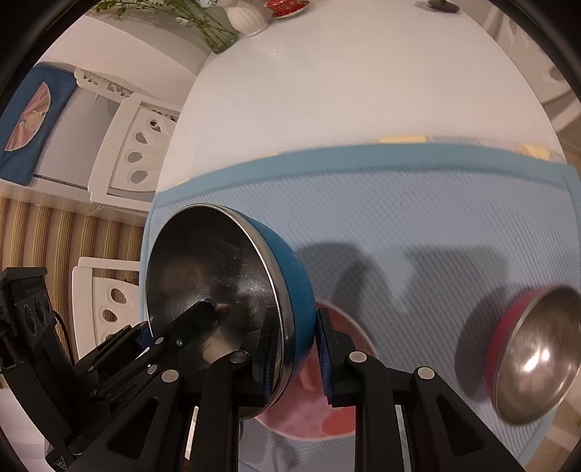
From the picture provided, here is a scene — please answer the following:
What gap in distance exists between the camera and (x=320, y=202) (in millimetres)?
221

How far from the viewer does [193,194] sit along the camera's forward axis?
323 millimetres

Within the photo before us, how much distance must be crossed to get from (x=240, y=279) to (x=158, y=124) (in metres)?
0.636

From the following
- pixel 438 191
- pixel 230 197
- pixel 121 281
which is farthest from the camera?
pixel 121 281

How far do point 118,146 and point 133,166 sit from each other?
7.8cm

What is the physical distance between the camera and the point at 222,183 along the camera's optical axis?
0.955 feet

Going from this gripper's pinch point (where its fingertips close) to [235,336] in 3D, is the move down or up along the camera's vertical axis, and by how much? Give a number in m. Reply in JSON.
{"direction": "down", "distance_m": 0.023}

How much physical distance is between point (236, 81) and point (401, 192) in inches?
16.31

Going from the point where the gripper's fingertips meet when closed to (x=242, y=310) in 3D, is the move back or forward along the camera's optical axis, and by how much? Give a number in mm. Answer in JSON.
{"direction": "forward", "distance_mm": 28}

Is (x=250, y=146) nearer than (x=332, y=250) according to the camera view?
No

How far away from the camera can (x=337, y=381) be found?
0.219ft

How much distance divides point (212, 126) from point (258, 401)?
1.429 ft

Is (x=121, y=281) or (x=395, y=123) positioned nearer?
(x=395, y=123)

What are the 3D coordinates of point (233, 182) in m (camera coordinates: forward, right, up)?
(0.281, -0.078, 0.098)

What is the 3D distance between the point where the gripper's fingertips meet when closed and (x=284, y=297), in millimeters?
43

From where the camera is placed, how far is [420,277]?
0.549 ft

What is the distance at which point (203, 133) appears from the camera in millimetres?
362

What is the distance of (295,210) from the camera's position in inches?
9.17

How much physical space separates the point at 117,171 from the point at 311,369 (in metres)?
0.603

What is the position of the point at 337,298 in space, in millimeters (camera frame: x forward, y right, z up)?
(200, 43, -39)

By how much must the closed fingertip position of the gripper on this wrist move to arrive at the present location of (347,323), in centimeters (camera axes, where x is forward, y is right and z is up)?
(4.9, 4.7, -2.1)

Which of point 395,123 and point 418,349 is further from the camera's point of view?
point 395,123

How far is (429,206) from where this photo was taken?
171 millimetres

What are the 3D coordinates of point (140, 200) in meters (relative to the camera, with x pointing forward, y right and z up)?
(0.464, -0.387, 0.144)

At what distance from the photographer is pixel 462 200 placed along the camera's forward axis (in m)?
0.155

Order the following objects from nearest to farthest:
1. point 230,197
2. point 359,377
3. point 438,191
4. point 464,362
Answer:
point 359,377 < point 464,362 < point 438,191 < point 230,197

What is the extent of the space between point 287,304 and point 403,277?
129 mm
